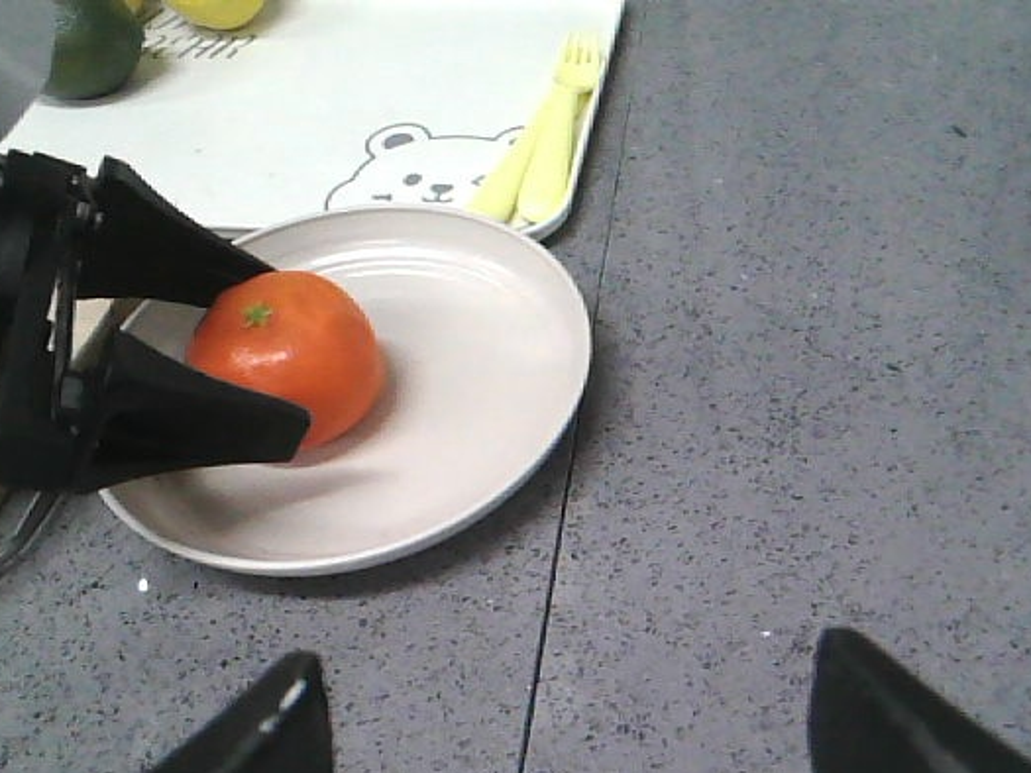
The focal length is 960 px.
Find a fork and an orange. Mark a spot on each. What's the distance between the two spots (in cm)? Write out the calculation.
Fork: pixel (578, 69), depth: about 53.4 cm
Orange: pixel (285, 334), depth: about 34.6 cm
Difference across the image: about 19.9 cm
Depth difference = 53.4 - 34.6 = 18.8 cm
Straight-line distance = sqrt(difference across the image^2 + depth difference^2) = sqrt(19.9^2 + 18.8^2) = 27.4 cm
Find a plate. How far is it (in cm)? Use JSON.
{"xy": [478, 314], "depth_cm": 42.2}
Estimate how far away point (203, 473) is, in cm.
38.0
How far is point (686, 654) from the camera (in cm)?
31.2
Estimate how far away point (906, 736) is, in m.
0.088
